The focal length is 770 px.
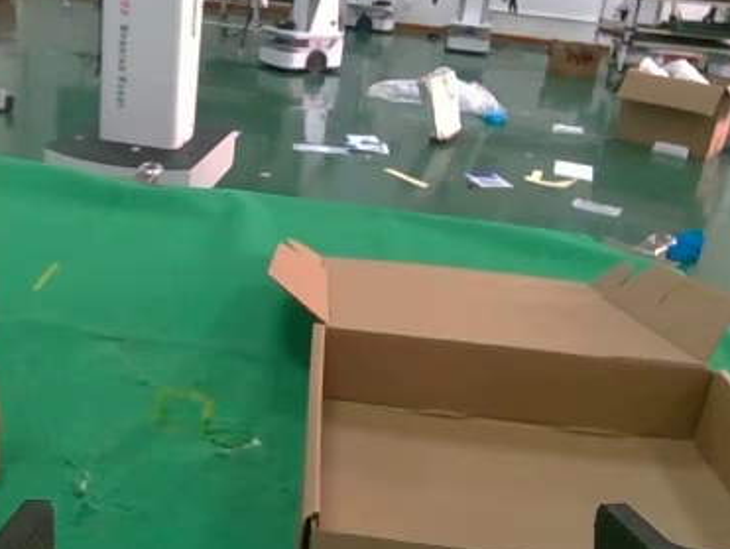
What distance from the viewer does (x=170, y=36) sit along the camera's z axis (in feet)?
7.63

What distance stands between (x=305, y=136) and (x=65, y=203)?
3.03 meters

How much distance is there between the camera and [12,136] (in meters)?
3.02

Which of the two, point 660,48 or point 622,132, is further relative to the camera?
point 660,48

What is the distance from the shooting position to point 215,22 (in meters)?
5.67

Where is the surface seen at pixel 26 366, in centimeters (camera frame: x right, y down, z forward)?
(-21.7, 6.0, 47.9)

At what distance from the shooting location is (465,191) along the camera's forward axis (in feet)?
10.73

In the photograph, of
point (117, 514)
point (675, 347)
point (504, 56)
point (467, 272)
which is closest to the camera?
point (117, 514)

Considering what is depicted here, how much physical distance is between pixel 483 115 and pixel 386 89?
63.9cm

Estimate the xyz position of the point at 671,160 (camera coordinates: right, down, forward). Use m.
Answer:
(1.555, -0.594, 4.115)

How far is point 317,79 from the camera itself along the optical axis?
194.46 inches

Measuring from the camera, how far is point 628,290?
61.1 cm

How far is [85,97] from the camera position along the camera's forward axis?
3.66 meters

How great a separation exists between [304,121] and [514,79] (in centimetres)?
230.2

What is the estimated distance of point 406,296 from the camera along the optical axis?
1.826 ft

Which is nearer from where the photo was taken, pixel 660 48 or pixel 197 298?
pixel 197 298

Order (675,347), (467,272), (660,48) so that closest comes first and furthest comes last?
(675,347) < (467,272) < (660,48)

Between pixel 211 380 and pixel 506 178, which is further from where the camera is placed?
pixel 506 178

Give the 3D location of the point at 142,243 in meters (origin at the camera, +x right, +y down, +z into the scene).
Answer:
(-0.199, -0.028, 0.673)

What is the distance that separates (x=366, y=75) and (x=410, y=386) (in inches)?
192.01

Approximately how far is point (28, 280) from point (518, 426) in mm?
376

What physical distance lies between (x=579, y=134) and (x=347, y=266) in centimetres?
405.3

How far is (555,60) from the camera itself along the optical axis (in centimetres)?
607.1
